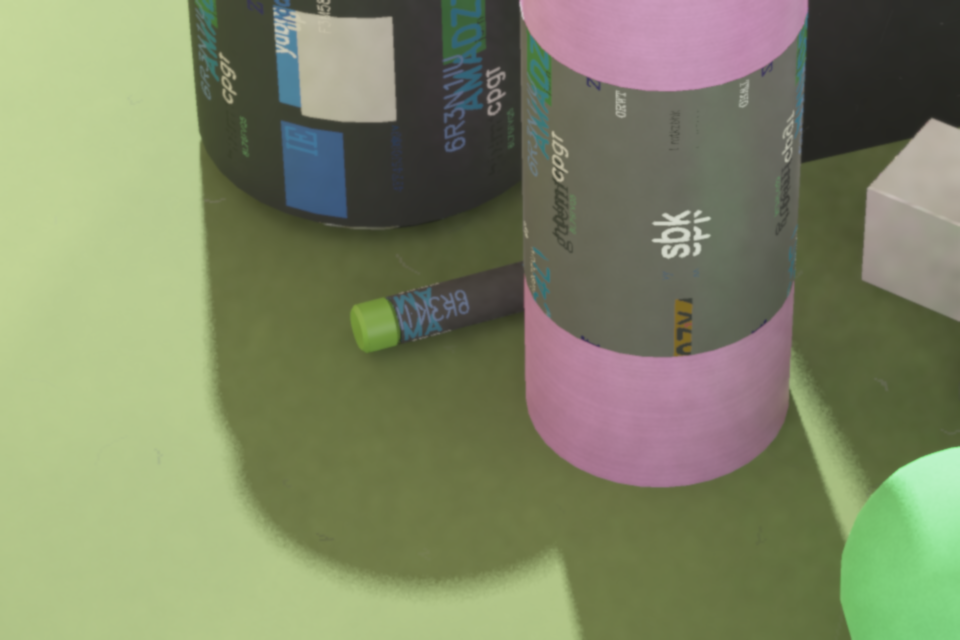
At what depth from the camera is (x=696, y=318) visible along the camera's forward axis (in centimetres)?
88.3

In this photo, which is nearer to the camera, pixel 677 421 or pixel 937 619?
pixel 937 619

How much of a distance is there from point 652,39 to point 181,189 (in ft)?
0.65

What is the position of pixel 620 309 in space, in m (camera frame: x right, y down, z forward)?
(0.030, -0.002, 0.882)

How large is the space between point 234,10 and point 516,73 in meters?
0.07

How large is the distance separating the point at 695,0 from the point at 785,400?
0.14 metres

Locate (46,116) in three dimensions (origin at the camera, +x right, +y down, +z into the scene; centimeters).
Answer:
(-10.7, -5.0, 101.5)

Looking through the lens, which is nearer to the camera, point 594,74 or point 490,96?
point 594,74

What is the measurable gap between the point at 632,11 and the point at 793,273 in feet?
0.33

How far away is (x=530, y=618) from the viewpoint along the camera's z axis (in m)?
0.89

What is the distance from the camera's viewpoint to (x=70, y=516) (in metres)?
0.91

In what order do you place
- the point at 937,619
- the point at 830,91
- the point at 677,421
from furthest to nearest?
the point at 830,91 > the point at 677,421 > the point at 937,619

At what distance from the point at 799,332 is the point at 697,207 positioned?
10.0 cm

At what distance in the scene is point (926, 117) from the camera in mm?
1000

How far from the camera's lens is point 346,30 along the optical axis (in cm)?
93.3

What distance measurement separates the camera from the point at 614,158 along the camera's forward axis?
854mm

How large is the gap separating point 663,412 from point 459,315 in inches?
2.71

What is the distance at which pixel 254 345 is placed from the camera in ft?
3.13

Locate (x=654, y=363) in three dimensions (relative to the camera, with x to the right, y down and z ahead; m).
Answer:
(0.038, 0.009, 0.891)

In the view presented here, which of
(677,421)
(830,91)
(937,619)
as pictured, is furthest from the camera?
(830,91)

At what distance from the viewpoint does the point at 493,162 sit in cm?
97.3

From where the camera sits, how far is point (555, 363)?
90.7cm
